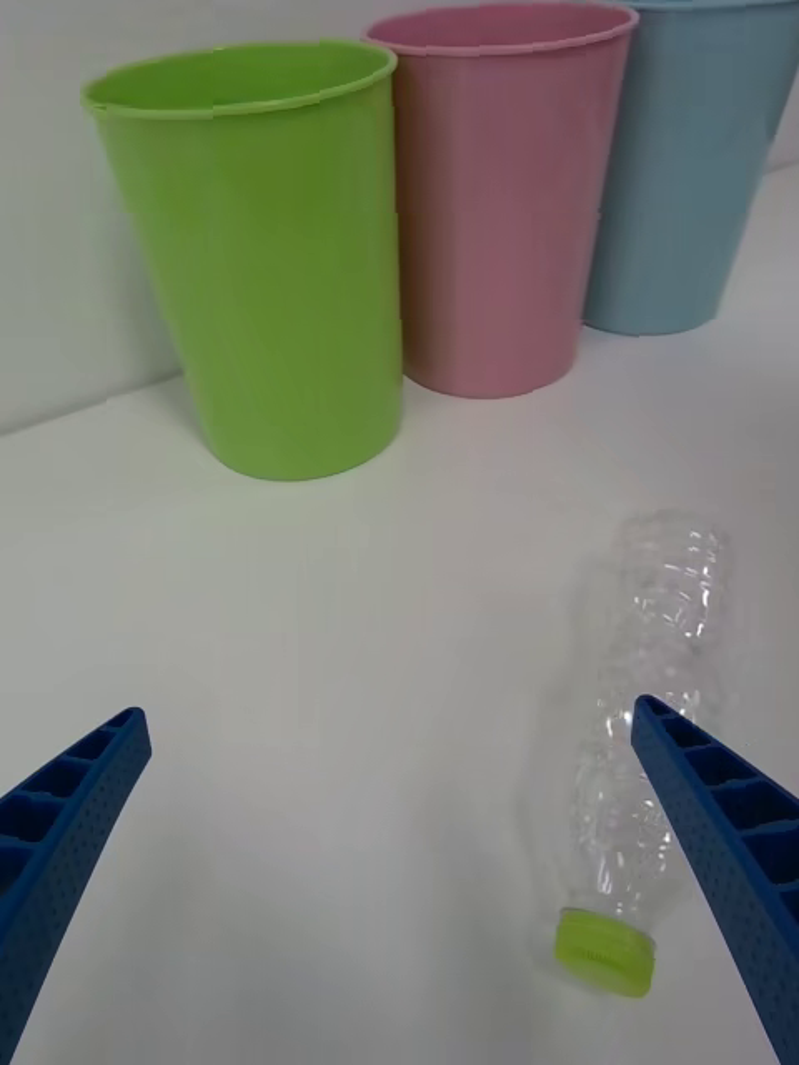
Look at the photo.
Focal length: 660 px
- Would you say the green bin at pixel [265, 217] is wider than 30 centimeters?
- No.
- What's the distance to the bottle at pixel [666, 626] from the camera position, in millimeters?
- Roughly 311 millimeters.
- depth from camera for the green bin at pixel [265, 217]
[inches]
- Roughly 12.7 inches.
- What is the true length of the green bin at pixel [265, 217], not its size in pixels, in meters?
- Roughly 0.262 meters.
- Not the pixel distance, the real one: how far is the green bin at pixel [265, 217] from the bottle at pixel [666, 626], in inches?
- Roughly 11.0 inches.
